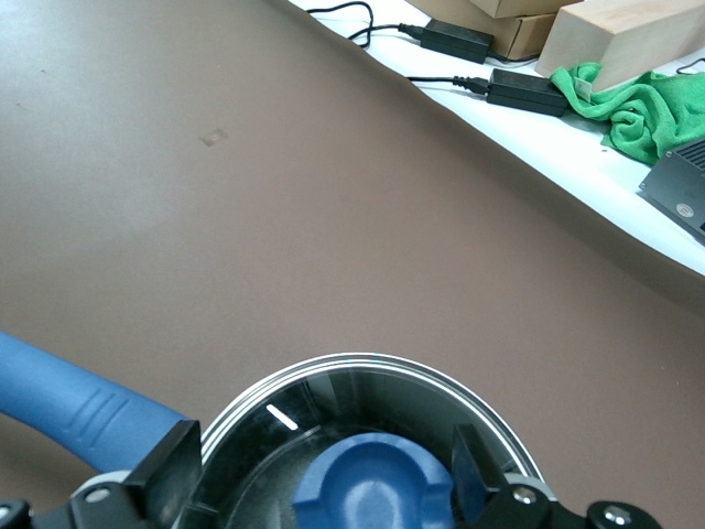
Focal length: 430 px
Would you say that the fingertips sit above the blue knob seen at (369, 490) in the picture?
Yes.
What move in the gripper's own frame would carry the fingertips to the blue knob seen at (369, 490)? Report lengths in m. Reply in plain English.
That's 0.015 metres right, 0.016 metres down and 0.013 metres back.
